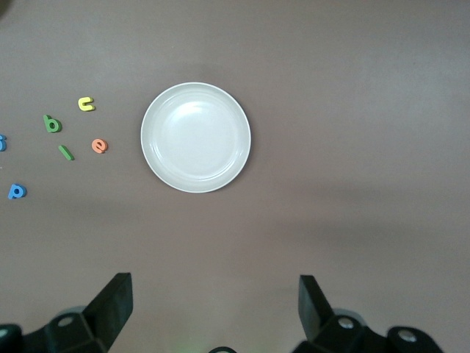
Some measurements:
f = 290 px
How far in front of the tool tip does the beige plate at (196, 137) sit along the gripper's pointing direction, ignoring sideways offset?
a: 38.1 cm
b: 20.8 cm
a

Must the jaws be moved left so they line up with the beige plate?
a: No
b: Yes
b

Please tell me how far I should go up or down in the tool frame to center on the beige plate.
a: down: 9.2 cm
b: up: 9.2 cm
b

